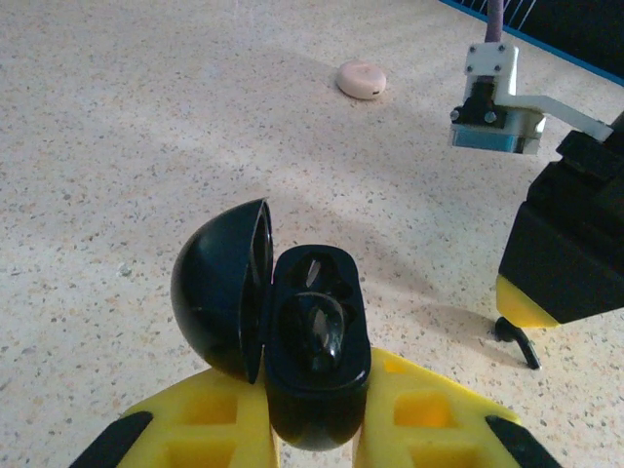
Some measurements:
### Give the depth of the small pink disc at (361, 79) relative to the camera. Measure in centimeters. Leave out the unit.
36.4

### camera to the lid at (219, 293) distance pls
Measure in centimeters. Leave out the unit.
6.3

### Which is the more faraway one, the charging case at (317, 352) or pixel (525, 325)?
pixel (525, 325)

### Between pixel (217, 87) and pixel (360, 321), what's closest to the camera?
pixel (360, 321)

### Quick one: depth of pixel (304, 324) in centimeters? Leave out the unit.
6.6

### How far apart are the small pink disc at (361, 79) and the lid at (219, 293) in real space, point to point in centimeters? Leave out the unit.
34.6

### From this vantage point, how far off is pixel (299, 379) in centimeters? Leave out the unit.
6.4

